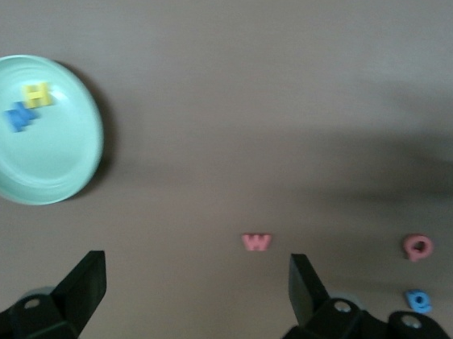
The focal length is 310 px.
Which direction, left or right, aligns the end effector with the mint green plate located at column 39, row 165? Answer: Going by the photo, left.
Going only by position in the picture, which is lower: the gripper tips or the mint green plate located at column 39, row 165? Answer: The gripper tips are lower in the picture.
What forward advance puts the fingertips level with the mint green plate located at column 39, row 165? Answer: It's 27.8 cm.
